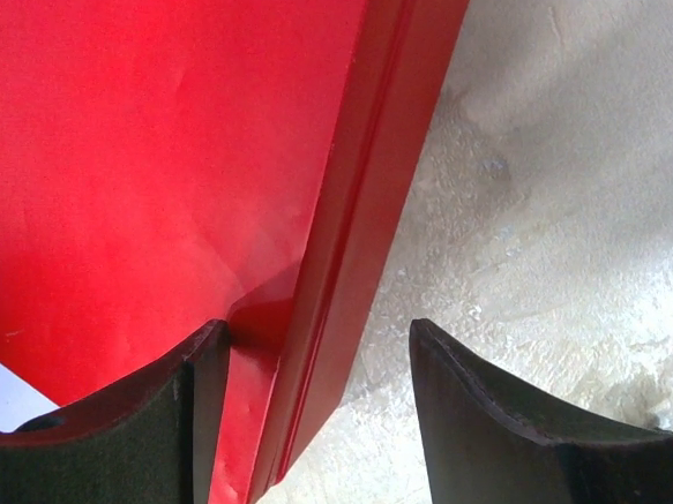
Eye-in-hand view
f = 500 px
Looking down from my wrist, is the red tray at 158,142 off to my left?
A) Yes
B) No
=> A)
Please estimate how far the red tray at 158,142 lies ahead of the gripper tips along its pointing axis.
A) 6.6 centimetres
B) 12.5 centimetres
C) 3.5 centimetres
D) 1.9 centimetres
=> C)
